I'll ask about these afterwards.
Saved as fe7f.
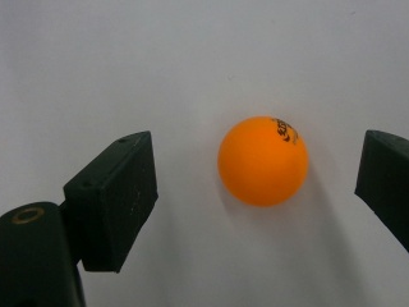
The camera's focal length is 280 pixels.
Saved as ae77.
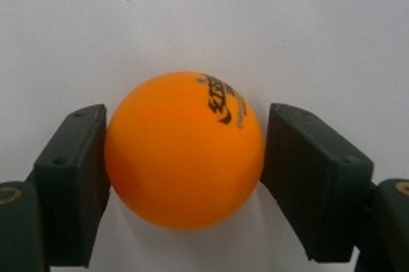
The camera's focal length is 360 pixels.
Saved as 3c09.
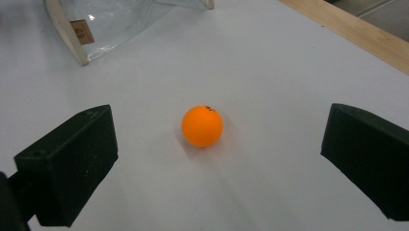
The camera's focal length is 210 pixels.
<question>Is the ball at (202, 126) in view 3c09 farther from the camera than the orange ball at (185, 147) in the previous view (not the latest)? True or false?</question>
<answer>True.</answer>
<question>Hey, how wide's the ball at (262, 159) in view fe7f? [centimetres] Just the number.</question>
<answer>3.8</answer>
